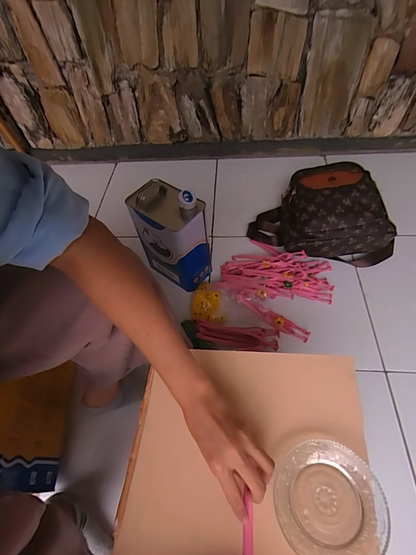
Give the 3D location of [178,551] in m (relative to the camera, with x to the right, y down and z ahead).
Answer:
(-0.032, 0.293, 0.308)

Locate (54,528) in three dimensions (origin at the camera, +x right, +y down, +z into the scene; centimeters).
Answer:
(-17.2, 28.1, 32.2)

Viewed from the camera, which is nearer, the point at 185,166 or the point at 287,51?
the point at 287,51

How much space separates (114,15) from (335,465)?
41.94 inches

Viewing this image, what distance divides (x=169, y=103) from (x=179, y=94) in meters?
0.045

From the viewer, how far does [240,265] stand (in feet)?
2.509

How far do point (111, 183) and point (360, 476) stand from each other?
1.147 meters

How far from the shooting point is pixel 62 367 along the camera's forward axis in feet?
1.897

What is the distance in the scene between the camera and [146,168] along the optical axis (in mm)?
1096

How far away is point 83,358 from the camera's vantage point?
399 mm

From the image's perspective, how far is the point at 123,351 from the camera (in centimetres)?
41.0

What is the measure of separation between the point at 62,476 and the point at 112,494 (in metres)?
0.101

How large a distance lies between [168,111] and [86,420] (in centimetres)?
91.9

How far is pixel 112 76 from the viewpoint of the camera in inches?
34.10

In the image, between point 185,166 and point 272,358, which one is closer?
point 272,358

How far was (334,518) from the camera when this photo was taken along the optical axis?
1.019 feet

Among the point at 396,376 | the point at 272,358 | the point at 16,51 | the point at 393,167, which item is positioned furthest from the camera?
the point at 393,167

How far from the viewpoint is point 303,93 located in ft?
2.901

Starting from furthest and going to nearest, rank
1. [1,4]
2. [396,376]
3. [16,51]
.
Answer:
[16,51]
[1,4]
[396,376]

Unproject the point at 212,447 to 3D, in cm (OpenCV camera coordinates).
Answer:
(0.5, 18.0, 30.4)

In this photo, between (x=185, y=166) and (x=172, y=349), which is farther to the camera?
(x=185, y=166)

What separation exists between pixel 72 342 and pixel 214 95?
0.855 meters

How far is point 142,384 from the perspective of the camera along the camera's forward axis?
0.607 meters
